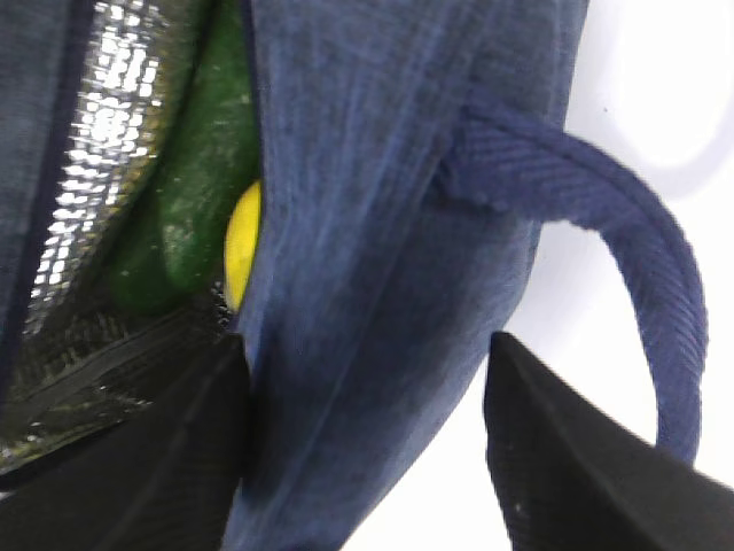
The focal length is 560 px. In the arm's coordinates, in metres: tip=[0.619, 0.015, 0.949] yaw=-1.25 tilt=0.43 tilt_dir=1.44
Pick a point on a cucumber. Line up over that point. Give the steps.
Cucumber: at (189, 195)
Where the gripper would land: (489, 227)
Gap right in the picture ≈ -0.076 m
Gap up in the picture ≈ 0.028 m
Picture right, in the arm's axes = (cos(yaw), sin(yaw)) = (cos(-1.25), sin(-1.25)) = (0.315, -0.949)
Picture up, in the arm's axes = (-sin(yaw), cos(yaw)) = (0.949, 0.315)
Move = gap right · picture right + gap up · picture up = -0.076 · (0.315, -0.949) + 0.028 · (0.949, 0.315) = (0.003, 0.081) m
Goal = tip + move = (0.619, 0.015) + (0.003, 0.081) = (0.622, 0.096) m
Distance to move = √(0.003² + 0.081²) = 0.081 m
Lined up before moving (within 0.02 m)? 0.081 ≥ 0.02, so no
